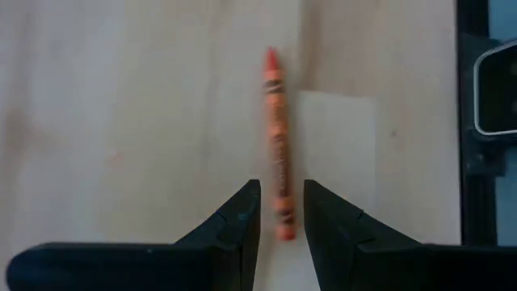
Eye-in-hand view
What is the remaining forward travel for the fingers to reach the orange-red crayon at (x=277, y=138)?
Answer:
0.021 meters
